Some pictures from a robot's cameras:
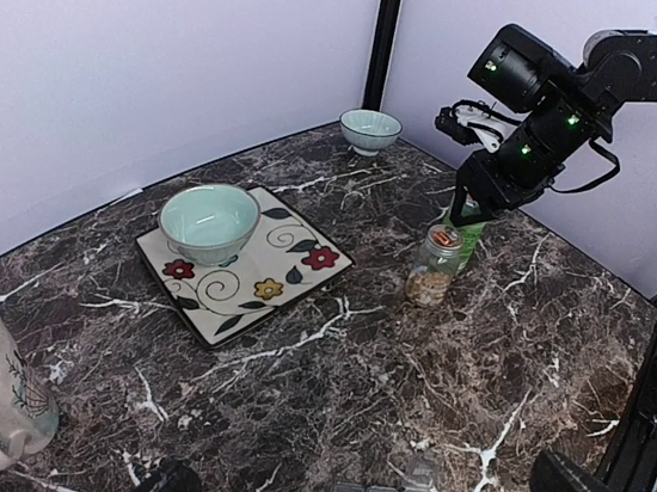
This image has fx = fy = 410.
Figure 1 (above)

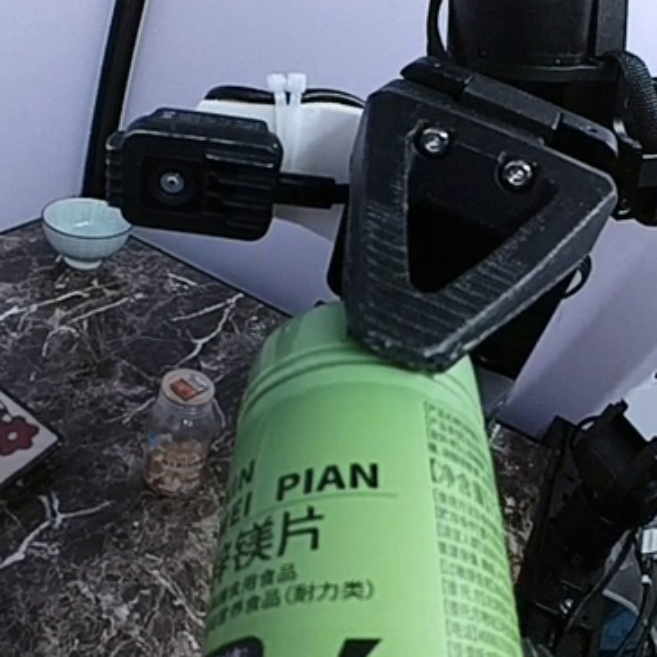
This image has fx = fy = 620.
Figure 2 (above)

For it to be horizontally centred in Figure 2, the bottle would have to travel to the right.
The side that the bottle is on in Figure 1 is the right.
